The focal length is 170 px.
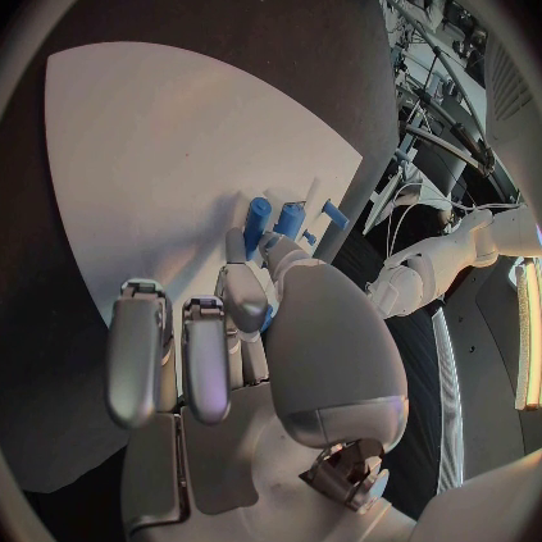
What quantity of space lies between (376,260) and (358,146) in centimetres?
260.8

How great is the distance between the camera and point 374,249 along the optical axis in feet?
8.254

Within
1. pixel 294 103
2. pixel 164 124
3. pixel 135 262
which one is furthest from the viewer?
pixel 294 103

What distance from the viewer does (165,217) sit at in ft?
0.291

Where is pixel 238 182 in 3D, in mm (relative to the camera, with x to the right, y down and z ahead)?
(-23, -51, 117)

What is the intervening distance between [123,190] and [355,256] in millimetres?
2484

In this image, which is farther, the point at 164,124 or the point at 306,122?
the point at 306,122

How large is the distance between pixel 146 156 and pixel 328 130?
0.170 metres

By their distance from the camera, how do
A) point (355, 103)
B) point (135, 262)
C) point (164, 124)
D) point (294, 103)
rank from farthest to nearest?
point (355, 103) → point (294, 103) → point (135, 262) → point (164, 124)

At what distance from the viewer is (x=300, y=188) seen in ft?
0.605

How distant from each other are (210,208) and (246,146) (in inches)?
1.61

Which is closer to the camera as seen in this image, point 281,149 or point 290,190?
point 281,149

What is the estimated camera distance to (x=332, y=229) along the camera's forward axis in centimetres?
43.2

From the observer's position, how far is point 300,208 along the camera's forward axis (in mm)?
160

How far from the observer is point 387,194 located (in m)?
1.425

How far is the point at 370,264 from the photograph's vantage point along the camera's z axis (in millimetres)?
2281

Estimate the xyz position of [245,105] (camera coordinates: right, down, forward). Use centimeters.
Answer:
(-1.5, -7.8, 8.4)

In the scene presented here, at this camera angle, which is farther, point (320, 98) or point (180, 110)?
point (320, 98)

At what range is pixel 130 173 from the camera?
0.196 ft

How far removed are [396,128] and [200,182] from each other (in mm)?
565

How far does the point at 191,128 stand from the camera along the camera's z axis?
2.81 inches

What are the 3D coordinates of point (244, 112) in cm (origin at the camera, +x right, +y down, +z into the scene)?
(-1.6, -7.6, 8.7)
